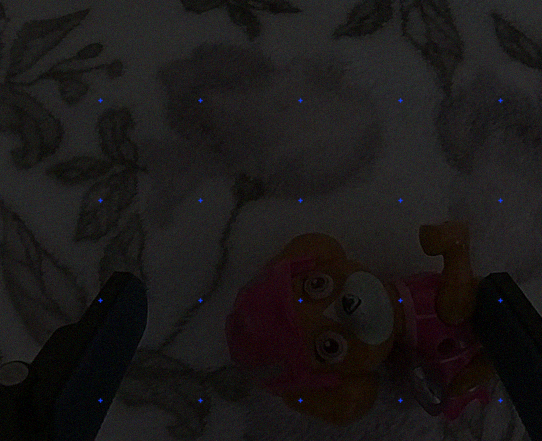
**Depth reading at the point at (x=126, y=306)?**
The depth is 4.2 inches.

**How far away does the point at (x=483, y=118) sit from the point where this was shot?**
About 5.2 inches.

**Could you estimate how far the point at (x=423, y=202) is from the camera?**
5.2 inches.

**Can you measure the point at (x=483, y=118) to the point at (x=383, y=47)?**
About 1.5 inches, straight-line.

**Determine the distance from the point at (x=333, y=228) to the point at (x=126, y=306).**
~2.4 inches

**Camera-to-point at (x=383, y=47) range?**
Its depth is about 5.3 inches.

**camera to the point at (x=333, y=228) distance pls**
Close to 5.3 inches.

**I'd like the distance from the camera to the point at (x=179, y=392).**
About 5.3 inches.

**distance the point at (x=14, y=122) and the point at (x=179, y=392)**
approx 4.0 inches

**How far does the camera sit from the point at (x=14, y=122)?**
Approximately 5.5 inches.

